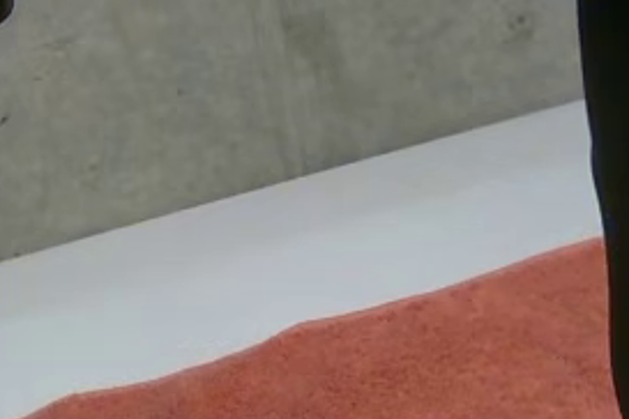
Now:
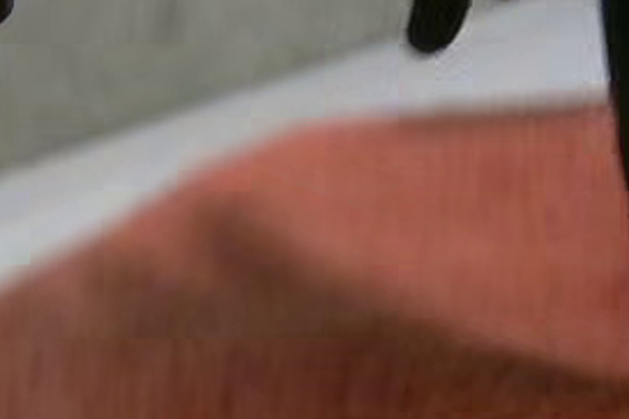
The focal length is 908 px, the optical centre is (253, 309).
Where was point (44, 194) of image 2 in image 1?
[409, 179]
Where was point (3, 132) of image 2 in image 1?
[366, 122]
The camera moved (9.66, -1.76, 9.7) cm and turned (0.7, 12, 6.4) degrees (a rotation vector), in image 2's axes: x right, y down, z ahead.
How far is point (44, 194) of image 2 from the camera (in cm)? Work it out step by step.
Same point in image 1: (409, 179)
Lens distortion: small
Without the rotation = (409, 179) rotated by (-0.7, -12, -6.4) degrees = (203, 186)
Shift in x = 203 − 44 = 159 px
Pixels from centre = 203 − 253 = -50 px
Depth = (focal length × move right − pixels from centre × move ahead) ÷ shift = (908 × 9.66 − (-50) × 9.7) ÷ 159 = (8771.28 − (-485)) ÷ 159 = 9256.28 ÷ 159 = 58.2 cm
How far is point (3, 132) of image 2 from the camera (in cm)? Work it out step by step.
Same point in image 1: (366, 122)
Lens distortion: small
Without the rotation = (366, 122) rotated by (-0.7, -12, -6.4) degrees = (155, 133)
Shift in x = 155 − 3 = 152 px
Pixels from centre = 155 − 253 = -98 px
Depth = (focal length × move right − pixels from centre × move ahead) ÷ shift = (908 × 9.66 − (-98) × 9.7) ÷ 152 = (8771.28 − (-950.6)) ÷ 152 = 9721.88 ÷ 152 = 64.0 cm
